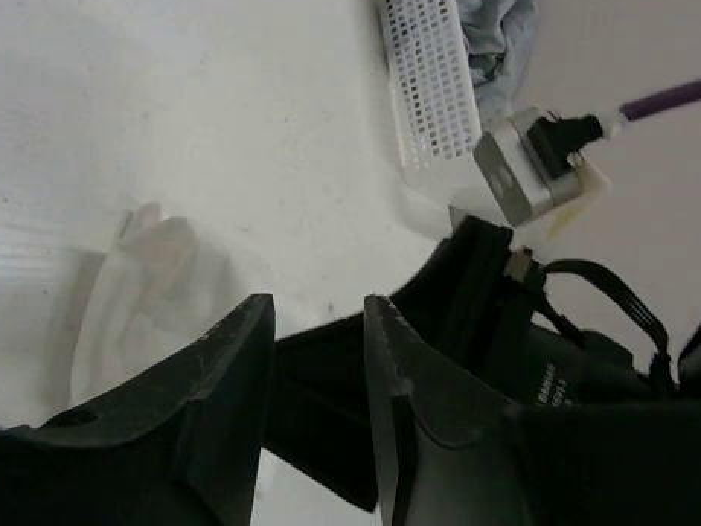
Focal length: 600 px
> What depth does the camera see the point at 652,49 at? [inches] Roughly is fine. Leave out the unit.
31
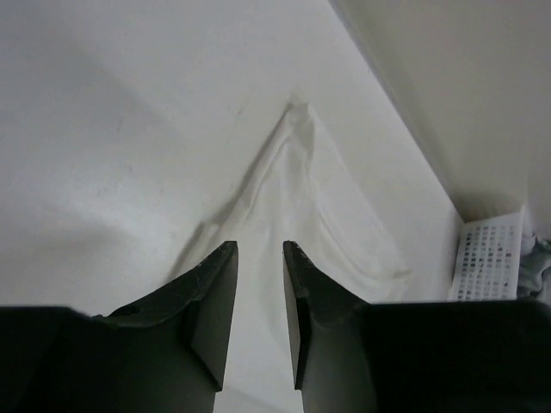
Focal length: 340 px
> What depth does the camera see the point at 411,126 at? [inches] Roughly is fine. Leave out the unit.
19
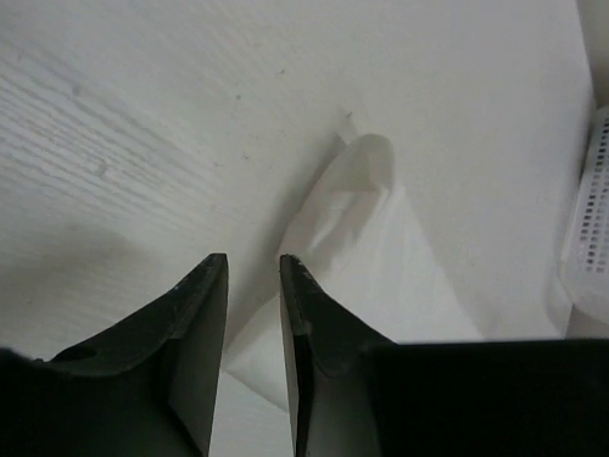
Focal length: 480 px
> What depth does the camera see the point at 502,174 at? [inches] Roughly is fine. Leave out the unit.
18
